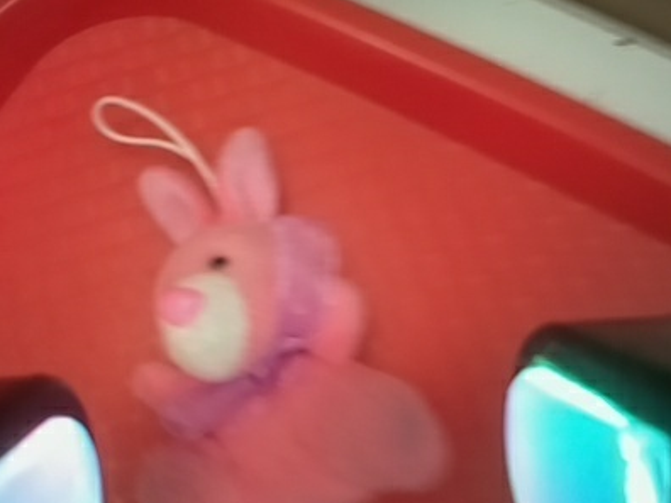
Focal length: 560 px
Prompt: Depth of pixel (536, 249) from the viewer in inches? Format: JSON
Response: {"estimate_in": 5.7}

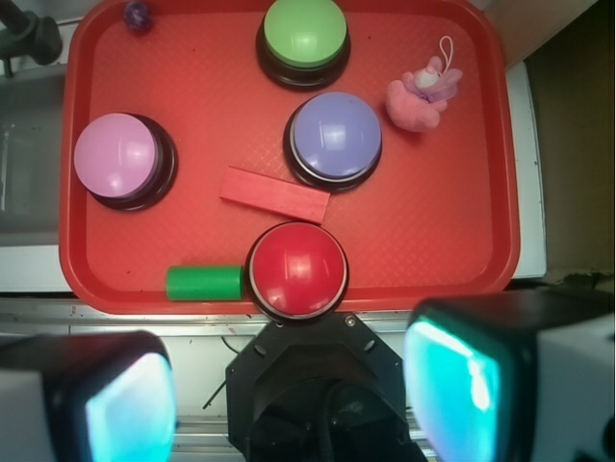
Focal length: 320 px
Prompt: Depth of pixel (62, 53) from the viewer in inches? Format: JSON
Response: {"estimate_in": 12.2}

